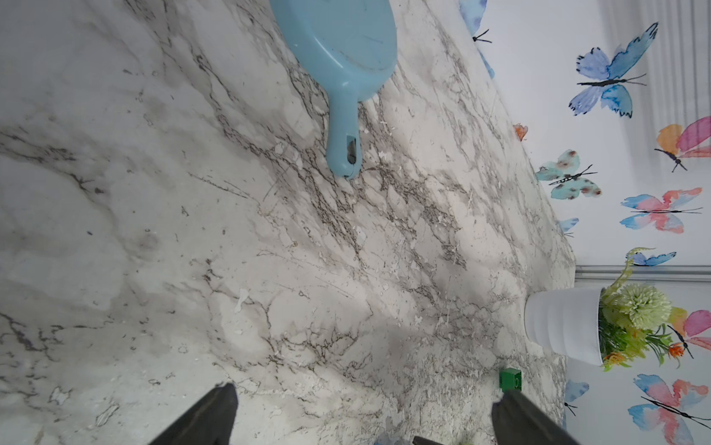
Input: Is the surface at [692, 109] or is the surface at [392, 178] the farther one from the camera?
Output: surface at [692, 109]
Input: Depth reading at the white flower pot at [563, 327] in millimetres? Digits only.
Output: 473
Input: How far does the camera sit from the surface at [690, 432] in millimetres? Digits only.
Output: 548
